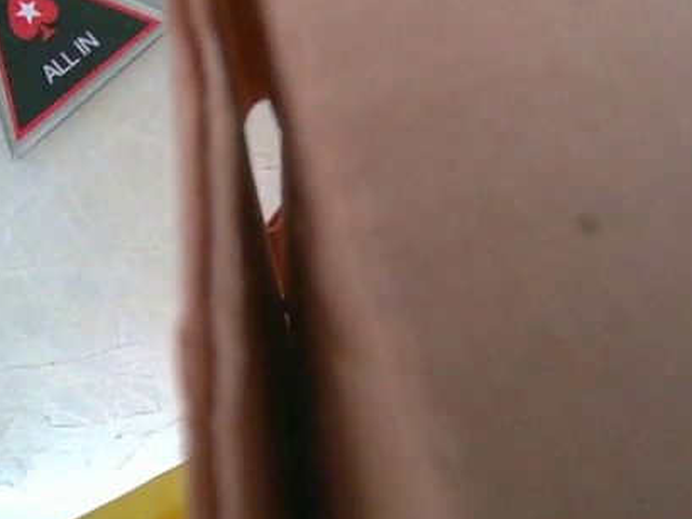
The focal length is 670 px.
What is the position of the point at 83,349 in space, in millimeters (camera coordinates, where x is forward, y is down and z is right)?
(226, 31, -90)

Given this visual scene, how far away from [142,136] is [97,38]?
0.034 meters

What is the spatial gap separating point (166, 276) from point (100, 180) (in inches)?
1.57

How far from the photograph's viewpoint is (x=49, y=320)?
0.724ft

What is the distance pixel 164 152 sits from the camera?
221mm

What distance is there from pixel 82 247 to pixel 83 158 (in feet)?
0.099

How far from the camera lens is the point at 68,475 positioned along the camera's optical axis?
0.766ft

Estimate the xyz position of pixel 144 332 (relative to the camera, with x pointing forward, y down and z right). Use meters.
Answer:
(0.231, 0.025, -0.070)

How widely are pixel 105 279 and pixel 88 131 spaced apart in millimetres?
50

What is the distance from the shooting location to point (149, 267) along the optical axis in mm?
227

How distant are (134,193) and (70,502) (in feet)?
0.369

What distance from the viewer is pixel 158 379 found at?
0.236 m

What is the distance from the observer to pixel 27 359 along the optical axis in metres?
0.221

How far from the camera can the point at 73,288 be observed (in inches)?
8.70

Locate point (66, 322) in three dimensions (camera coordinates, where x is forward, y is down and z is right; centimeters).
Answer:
(22.2, 2.1, -9.5)

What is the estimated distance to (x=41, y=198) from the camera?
212 millimetres

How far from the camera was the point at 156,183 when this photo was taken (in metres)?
0.222
